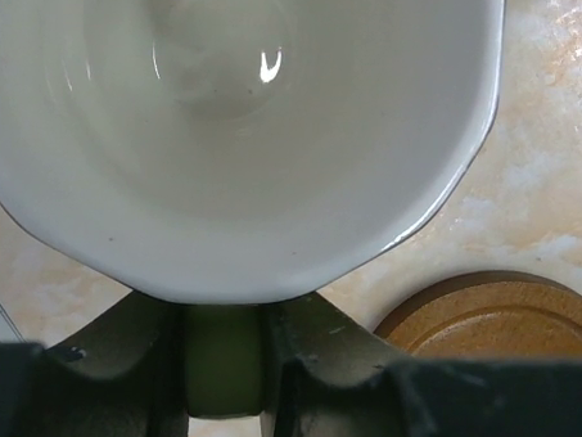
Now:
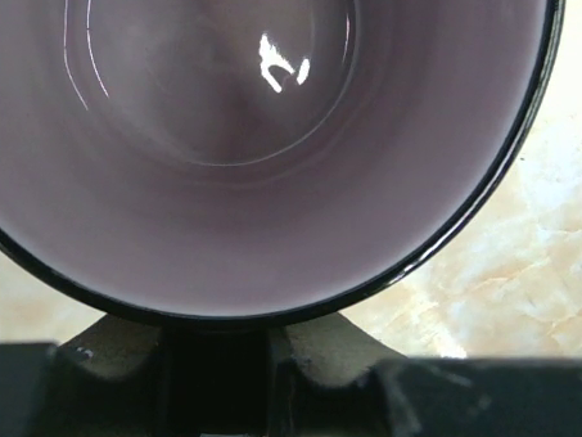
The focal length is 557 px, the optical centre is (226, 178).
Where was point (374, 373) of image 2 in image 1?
on the gripper
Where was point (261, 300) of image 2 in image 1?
moved
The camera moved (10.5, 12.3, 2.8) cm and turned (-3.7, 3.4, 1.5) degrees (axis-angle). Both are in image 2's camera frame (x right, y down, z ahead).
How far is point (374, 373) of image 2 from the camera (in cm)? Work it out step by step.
In image 1: it moves with the camera, so can't triangulate
Depth by eye: about 3.9 cm
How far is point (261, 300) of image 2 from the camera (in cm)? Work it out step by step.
In image 1: it moved, so can't triangulate
Depth by eye: about 8.3 cm
